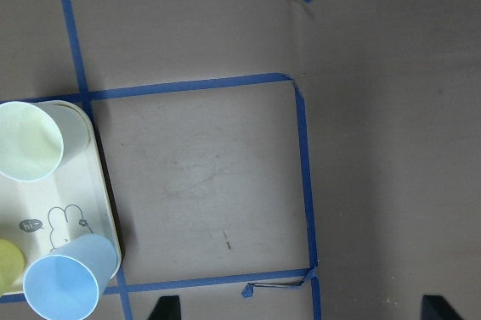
How far forward along the tool axis does the cup seen at (65, 283) sit relative to the gripper's fingertips in millimetres? Tell me briefly.

Close to 277 mm.

Does reaching the cup seen at (65, 283) mean moving the hand left or right? Tell me briefly.

Left, as far as I can tell.

